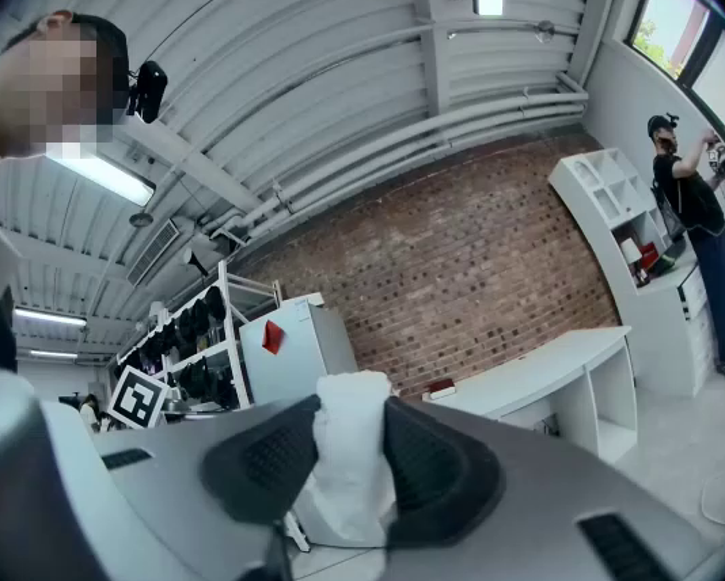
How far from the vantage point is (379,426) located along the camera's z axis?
9.9 centimetres

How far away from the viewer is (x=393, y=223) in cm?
167.5

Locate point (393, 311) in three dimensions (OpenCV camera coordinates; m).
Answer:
(0.231, 0.159, 1.521)

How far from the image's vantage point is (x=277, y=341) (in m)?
1.020

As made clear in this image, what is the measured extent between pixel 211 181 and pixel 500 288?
2415 mm

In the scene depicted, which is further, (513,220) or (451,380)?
(513,220)

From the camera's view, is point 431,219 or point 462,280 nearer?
point 462,280

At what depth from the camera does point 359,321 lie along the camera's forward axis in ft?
5.162

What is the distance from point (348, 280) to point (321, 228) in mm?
593

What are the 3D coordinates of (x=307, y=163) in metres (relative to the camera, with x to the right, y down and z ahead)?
(-0.516, -1.208, 1.723)

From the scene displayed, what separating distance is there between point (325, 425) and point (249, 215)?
6.200ft

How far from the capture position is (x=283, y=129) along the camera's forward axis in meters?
1.349

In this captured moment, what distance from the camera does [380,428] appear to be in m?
0.099

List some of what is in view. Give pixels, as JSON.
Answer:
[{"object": "desk", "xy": [560, 360]}]

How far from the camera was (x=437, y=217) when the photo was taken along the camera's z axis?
1584mm

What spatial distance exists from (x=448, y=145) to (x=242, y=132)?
5.668 ft

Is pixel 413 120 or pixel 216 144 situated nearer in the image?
pixel 216 144

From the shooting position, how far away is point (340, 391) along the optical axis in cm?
10.4
